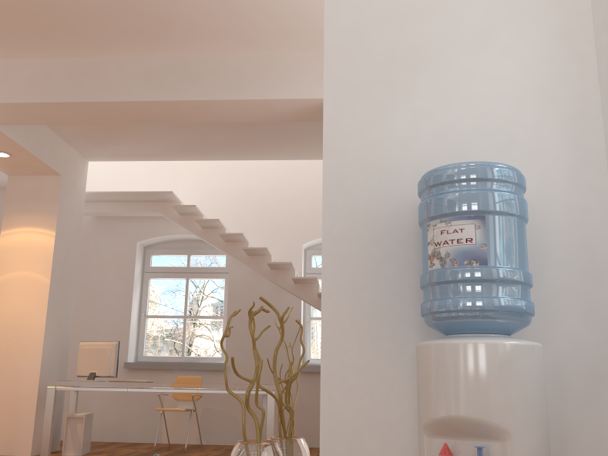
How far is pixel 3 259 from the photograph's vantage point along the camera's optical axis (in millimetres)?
7485

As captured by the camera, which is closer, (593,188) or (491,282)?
(491,282)

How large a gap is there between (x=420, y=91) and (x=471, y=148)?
321mm

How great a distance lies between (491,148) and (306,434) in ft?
21.9

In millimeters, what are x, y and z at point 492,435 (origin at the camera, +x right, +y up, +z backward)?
(566, -625, -2084)

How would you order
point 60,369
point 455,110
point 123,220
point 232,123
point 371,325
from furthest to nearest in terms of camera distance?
point 123,220
point 60,369
point 232,123
point 455,110
point 371,325

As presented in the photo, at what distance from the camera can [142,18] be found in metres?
5.06

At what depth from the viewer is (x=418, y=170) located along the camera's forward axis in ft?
9.00

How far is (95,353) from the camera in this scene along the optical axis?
286 inches

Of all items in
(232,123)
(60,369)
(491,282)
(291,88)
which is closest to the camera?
(491,282)

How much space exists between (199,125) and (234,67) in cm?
169

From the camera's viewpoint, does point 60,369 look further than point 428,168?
Yes

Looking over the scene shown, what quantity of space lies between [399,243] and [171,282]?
30.0 feet

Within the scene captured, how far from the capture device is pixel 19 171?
24.7ft

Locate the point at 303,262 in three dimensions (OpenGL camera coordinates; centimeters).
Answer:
(-1, -47, -937)

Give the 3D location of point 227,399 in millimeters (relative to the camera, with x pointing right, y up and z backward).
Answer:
(-984, -2208, -8872)

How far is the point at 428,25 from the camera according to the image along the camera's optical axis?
288 centimetres

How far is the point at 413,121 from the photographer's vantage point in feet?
9.16

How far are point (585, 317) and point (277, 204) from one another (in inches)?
276

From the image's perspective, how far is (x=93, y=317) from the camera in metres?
9.23

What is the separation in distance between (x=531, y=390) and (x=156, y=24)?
4.08 m

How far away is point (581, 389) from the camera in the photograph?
252 cm

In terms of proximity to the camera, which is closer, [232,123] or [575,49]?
[575,49]
